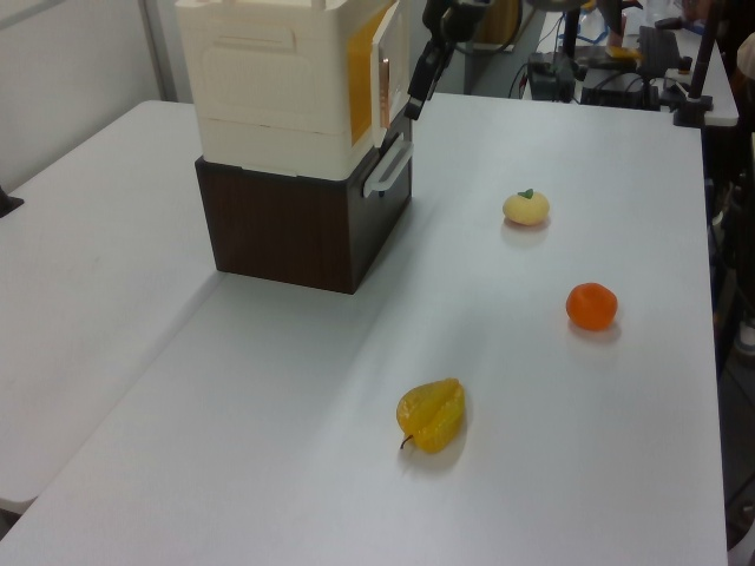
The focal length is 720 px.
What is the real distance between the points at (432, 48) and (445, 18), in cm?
4.4
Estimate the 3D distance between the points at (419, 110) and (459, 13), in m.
0.15
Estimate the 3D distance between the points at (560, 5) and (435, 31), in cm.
18.7
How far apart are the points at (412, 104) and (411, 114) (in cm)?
1.7
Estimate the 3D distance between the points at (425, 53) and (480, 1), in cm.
10.6
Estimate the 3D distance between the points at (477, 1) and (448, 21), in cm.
4.4
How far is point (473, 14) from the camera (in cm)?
90.8
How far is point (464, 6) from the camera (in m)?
0.92
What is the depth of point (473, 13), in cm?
90.6
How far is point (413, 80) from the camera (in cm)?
94.8
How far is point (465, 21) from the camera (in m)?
0.91
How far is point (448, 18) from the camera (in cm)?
90.9
